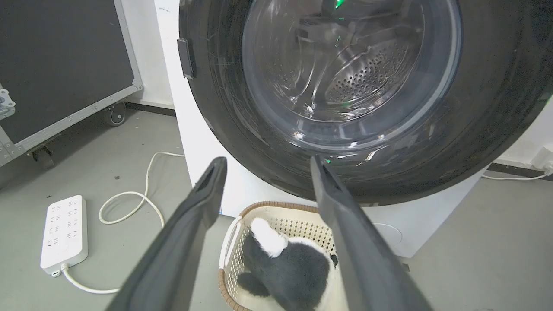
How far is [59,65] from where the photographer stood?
70.3 cm

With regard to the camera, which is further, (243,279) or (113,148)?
(113,148)

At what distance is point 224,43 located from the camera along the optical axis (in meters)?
0.334

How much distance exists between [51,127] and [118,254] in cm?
56.1

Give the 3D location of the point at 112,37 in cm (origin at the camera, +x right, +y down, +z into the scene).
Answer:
(-69.4, -48.3, 86.9)

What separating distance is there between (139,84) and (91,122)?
1.122 ft

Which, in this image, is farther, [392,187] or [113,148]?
[113,148]

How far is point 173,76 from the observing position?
39.4cm

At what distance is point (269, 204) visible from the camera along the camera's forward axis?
1.652 feet

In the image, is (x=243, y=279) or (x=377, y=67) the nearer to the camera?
(x=377, y=67)

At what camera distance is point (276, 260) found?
435 millimetres

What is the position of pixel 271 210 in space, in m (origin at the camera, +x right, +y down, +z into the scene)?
(-0.006, 0.145, 0.510)

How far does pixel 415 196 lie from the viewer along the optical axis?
0.348m

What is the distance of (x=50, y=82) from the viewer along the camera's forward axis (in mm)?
688

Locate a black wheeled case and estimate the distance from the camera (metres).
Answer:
(65, 65), 0.720 metres

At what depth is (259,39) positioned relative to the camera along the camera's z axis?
1.129ft

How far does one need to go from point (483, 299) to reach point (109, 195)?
1.120m

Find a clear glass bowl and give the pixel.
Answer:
(345,68)

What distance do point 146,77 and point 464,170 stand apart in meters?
1.271
